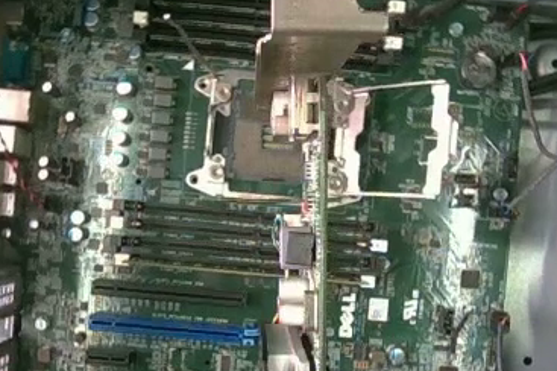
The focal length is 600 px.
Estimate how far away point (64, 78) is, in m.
0.351
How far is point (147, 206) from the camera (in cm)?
34.8
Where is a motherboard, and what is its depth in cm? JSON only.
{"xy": [158, 192], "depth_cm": 35.2}
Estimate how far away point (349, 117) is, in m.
0.345
